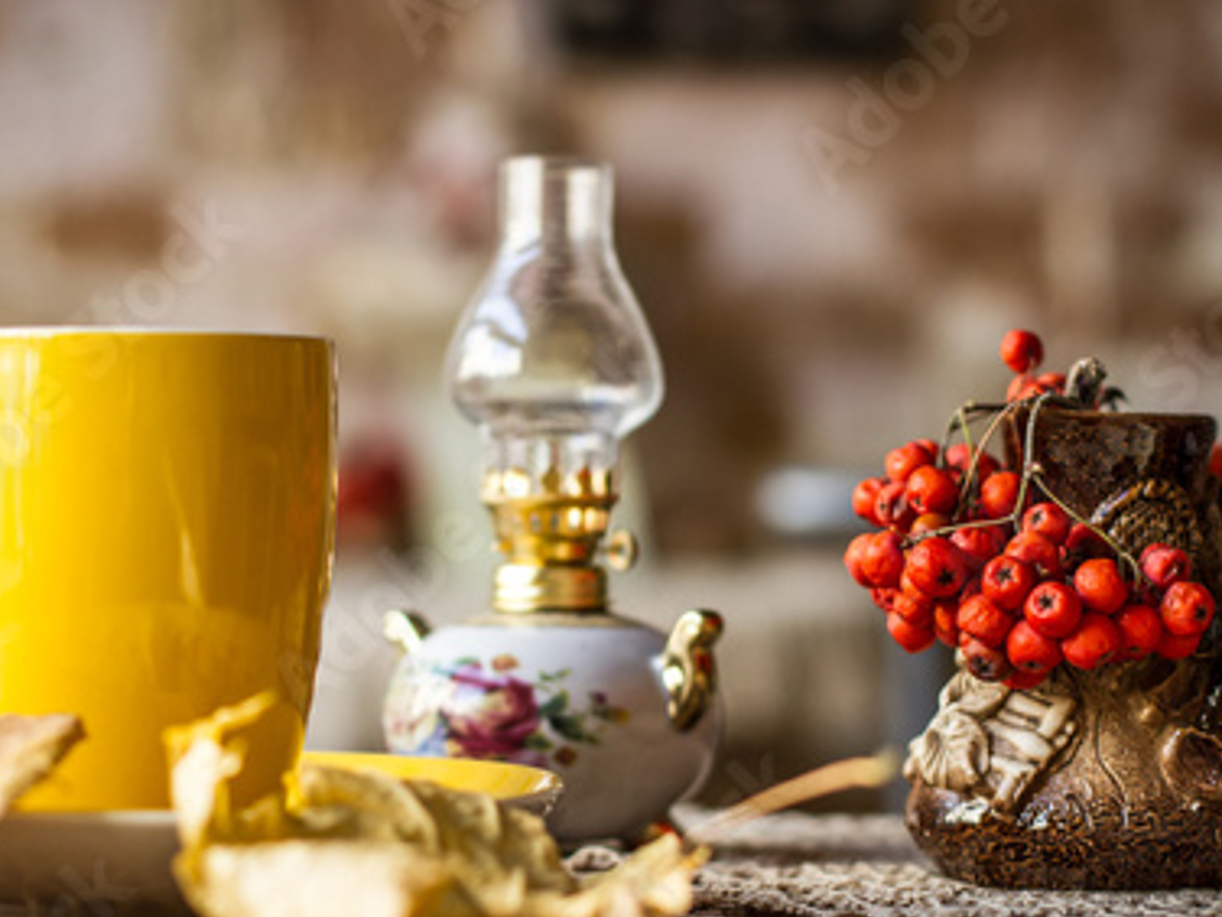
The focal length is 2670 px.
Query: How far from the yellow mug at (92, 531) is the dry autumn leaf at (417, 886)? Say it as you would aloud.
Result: five inches
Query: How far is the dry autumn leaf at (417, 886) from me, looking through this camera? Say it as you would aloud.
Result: seventeen inches
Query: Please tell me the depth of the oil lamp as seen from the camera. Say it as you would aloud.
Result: twenty-seven inches
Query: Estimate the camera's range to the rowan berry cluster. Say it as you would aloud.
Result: twenty-two inches
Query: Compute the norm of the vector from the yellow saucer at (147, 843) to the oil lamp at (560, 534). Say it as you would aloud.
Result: nine inches
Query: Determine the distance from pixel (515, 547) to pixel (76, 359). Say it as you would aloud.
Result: eight inches
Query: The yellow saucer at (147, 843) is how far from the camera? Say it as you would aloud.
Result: nineteen inches
